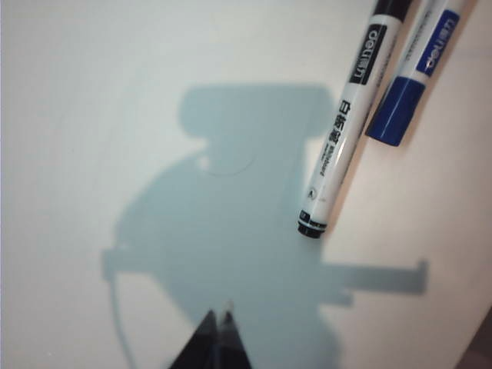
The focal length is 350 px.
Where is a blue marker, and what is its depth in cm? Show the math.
Location: (392, 118)
Endpoints: (402, 61), (431, 75)
Apparent span = sqrt((431 - 402)**2 + (75 - 61)**2) = 32 px
Real span ~ 1.5 cm
Depth = focal length * real span / apparent span = 350 * 1.5 / 32 = 16.4 cm
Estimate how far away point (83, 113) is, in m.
0.21
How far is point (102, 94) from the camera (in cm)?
20.9
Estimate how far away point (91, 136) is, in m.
0.21
